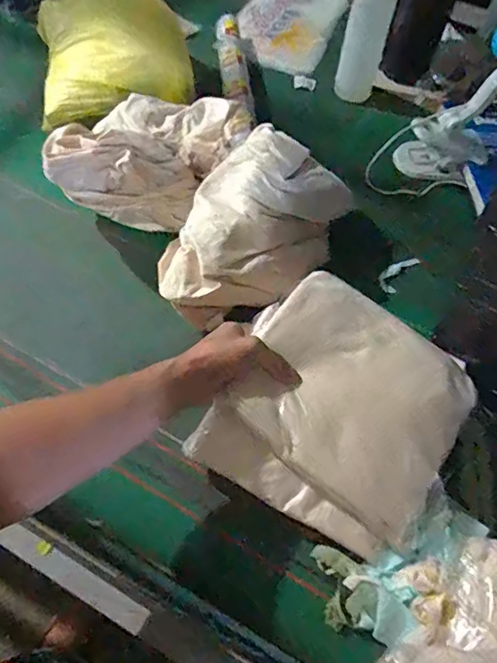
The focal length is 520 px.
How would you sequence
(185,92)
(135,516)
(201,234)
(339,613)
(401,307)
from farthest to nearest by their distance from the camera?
(185,92) → (401,307) → (201,234) → (135,516) → (339,613)

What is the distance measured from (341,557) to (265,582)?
0.276 ft

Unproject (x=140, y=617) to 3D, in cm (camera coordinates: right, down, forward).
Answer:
(-11.0, 29.1, 52.5)

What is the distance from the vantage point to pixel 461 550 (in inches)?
19.95

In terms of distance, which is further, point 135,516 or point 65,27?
point 65,27

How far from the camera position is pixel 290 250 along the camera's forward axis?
65.4 cm

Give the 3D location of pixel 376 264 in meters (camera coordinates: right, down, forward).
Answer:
(0.187, -0.097, 0.755)

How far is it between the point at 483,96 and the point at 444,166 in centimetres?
11.3

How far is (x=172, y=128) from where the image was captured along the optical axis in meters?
0.748

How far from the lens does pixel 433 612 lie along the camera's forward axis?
0.483 m

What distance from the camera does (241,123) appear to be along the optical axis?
83.6cm

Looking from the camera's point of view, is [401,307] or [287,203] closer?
[287,203]

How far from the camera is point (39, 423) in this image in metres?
0.416

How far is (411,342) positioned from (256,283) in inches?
7.73

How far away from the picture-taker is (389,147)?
0.858 m

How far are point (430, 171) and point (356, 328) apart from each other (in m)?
0.433

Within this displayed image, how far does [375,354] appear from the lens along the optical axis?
56.2 cm

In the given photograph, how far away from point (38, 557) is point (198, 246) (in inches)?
15.03

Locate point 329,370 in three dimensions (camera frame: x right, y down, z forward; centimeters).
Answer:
(8.7, 4.2, 55.3)

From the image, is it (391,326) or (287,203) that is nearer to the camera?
(391,326)

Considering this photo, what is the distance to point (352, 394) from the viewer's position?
1.788 feet

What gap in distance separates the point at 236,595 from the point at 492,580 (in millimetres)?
252

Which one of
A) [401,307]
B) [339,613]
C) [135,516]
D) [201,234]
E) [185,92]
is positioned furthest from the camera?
[185,92]
